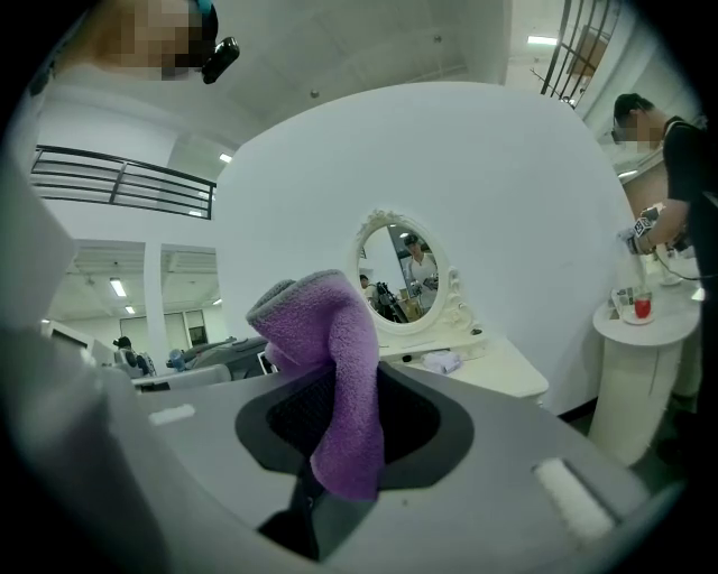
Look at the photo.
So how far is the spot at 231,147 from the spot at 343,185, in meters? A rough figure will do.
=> 3.89 m
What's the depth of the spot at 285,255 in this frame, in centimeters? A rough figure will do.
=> 130 cm
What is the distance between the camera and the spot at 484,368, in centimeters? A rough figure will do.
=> 55 cm
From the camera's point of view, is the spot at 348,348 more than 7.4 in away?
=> no
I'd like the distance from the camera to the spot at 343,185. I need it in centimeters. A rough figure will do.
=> 105 cm
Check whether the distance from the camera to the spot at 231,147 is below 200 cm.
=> no
